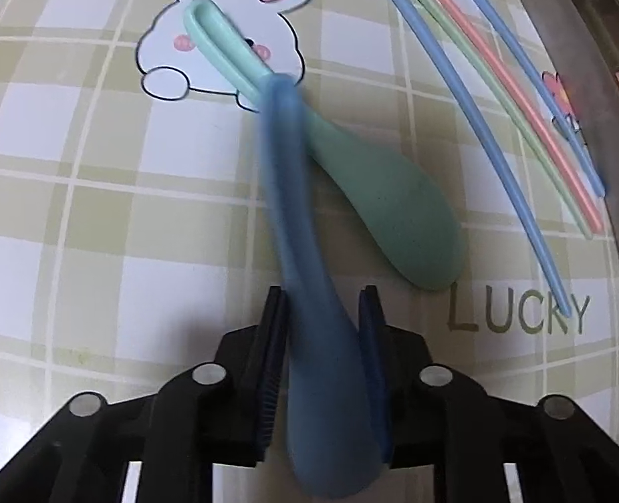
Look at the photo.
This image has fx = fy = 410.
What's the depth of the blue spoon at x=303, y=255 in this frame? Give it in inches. about 5.2 inches
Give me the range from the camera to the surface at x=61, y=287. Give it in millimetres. about 118 millimetres
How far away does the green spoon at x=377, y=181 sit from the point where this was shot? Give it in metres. about 0.139 metres
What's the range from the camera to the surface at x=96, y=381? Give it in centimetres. about 11.6 centimetres
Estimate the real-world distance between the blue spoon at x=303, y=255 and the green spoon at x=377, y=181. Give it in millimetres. about 37 millimetres
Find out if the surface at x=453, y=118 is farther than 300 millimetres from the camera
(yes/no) no
